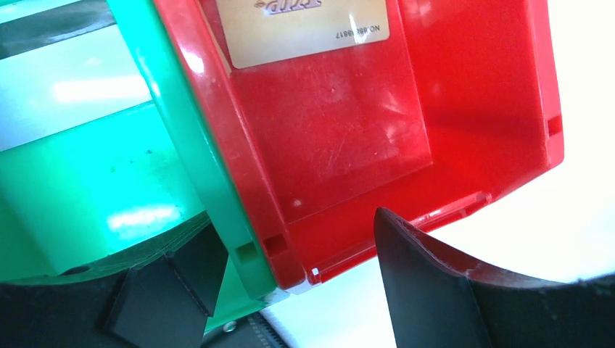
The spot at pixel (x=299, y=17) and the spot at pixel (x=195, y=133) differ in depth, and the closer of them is the spot at pixel (x=195, y=133).
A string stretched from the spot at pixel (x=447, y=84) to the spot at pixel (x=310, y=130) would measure 8 centimetres.
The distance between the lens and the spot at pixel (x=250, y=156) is 10 centimetres.
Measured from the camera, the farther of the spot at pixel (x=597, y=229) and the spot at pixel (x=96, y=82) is the spot at pixel (x=597, y=229).
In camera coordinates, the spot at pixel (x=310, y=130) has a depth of 17 centimetres.
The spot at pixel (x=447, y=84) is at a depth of 16 centimetres.
